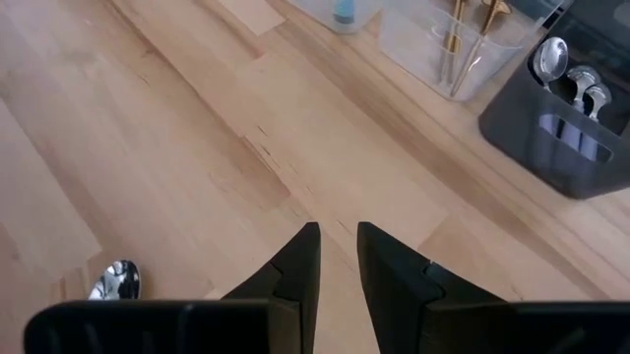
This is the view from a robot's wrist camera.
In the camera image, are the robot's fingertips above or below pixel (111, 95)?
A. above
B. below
B. below
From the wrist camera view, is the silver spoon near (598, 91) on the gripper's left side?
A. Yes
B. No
B. No
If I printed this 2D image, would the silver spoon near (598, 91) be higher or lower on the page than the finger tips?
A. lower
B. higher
B. higher
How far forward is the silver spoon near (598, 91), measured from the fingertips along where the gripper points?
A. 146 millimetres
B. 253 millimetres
B. 253 millimetres
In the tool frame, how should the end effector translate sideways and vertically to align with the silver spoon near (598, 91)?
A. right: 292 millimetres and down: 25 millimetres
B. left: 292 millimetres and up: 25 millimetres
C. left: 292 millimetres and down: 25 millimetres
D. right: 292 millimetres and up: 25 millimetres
D. right: 292 millimetres and up: 25 millimetres
